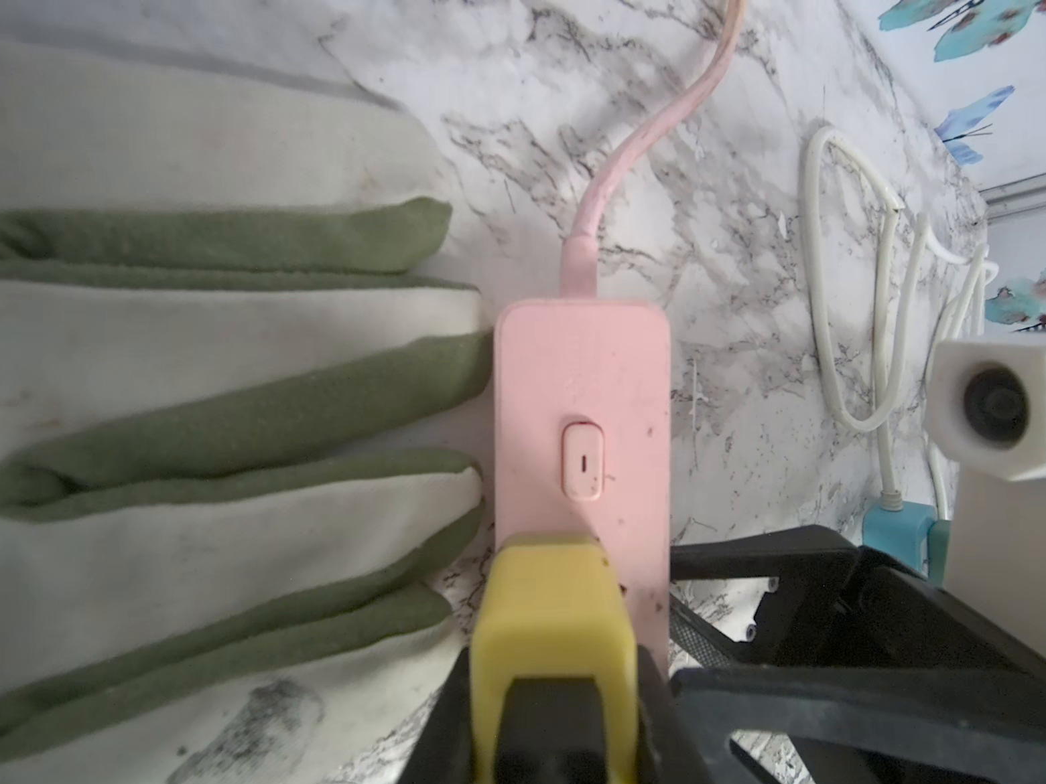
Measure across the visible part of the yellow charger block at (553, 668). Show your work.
Actual span ≈ 2.4 cm
Endpoints: (470, 668), (636, 668)
Apparent span = 636 - 470 = 166 px
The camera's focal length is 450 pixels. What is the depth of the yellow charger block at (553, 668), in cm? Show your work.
Depth = focal length * actual span / apparent span = 450 * 2.4 / 166 = 6.5 cm
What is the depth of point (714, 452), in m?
0.204
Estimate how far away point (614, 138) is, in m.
0.160
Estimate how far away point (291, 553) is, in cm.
9.2
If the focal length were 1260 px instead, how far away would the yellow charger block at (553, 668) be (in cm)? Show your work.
Depth = focal length * actual span / apparent span = 1260 * 2.4 / 166 = 18.2 cm
